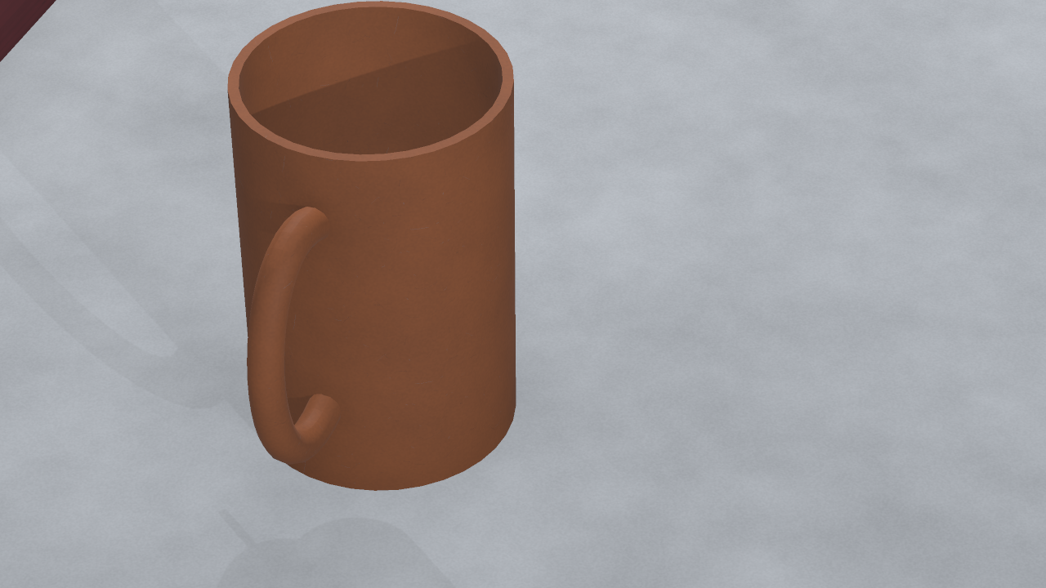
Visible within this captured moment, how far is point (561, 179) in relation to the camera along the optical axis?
91.8 cm

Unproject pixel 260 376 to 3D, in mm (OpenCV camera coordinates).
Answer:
(-68, 21, 734)

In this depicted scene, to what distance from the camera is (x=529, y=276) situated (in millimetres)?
878

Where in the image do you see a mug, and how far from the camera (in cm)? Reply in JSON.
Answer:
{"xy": [377, 241], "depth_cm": 74.6}

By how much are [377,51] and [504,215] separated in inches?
2.54

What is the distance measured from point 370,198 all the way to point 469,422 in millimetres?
90

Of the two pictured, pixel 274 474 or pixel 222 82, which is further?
pixel 222 82

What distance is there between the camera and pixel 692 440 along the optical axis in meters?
0.82

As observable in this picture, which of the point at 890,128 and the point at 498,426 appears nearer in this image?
the point at 498,426

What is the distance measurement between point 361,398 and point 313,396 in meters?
0.01

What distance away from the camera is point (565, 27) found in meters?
0.99

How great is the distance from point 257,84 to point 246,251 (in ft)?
0.15

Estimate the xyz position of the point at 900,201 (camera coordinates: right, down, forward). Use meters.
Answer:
(0.121, -0.030, 0.908)

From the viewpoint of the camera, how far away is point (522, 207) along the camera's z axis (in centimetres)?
90.6

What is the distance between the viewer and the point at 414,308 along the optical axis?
762 mm

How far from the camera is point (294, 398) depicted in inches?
31.11

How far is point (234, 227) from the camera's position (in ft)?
2.95

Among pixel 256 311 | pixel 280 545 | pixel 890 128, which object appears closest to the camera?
pixel 256 311
